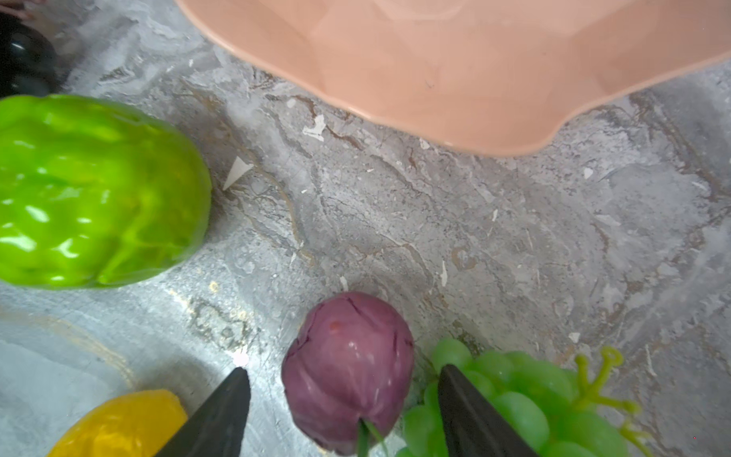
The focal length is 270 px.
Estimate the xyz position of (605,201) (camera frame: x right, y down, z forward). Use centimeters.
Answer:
(13.5, -1.5, 16.5)

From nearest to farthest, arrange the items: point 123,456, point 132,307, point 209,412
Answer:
point 209,412
point 123,456
point 132,307

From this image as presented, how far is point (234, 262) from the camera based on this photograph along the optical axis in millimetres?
139

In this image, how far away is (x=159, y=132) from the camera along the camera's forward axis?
9.6cm

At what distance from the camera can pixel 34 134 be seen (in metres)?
0.070

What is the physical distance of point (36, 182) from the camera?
0.222 ft

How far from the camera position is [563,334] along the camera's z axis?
0.522 ft

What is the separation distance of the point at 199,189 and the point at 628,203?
0.741 feet

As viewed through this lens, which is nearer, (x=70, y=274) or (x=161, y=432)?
(x=70, y=274)

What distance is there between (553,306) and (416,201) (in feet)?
0.308

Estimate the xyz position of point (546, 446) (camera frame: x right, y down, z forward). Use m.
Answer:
(0.061, 0.069, 0.097)

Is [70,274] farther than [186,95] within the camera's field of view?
No

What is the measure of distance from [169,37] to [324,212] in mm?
125

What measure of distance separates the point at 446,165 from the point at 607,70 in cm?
6.8

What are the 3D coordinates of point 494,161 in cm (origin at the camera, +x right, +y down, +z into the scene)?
(7.1, -3.6, 15.7)

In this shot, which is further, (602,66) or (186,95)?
(186,95)

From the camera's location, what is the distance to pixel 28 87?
118mm

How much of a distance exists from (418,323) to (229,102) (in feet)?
0.503

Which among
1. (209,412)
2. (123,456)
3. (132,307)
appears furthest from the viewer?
(132,307)

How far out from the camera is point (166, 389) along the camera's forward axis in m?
0.133

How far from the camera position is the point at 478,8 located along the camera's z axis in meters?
0.146

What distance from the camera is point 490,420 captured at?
7.2 cm

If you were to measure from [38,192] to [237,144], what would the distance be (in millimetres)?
83
